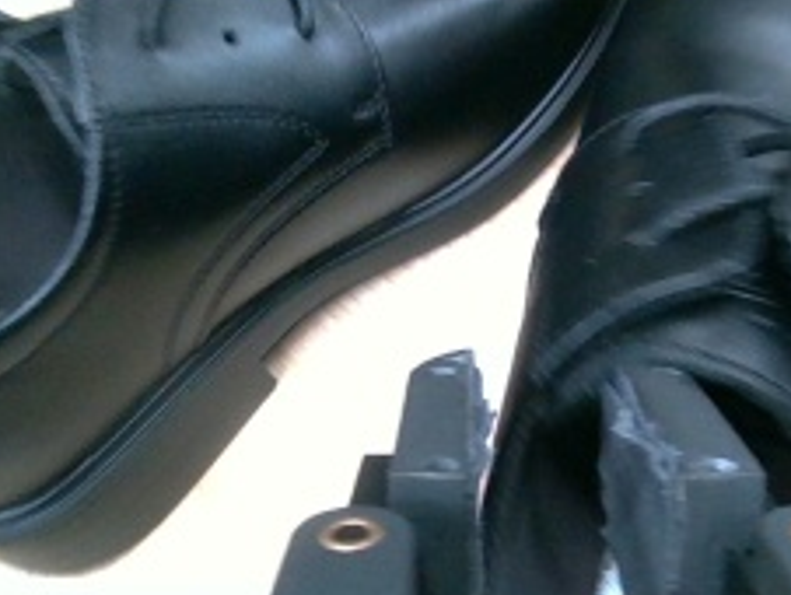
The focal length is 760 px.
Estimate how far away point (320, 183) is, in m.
0.191
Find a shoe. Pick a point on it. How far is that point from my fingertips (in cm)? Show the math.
Where the fingertips would meet: at (540, 432), depth ≈ 11.2 cm
Shoe: at (218, 138), depth ≈ 16.8 cm
Forward = object depth - fingertip depth = 16.8 - 11.2 = 5.6 cm
Right of the fingertips ≈ -6.7 cm
Down from the fingertips ≈ -6.1 cm
Total distance = √(forward² + right² + down²) = √(5.6² + (-6.7)² + (-6.1)²) = 10.7 cm
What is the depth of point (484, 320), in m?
0.227
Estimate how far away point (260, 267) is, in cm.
19.6
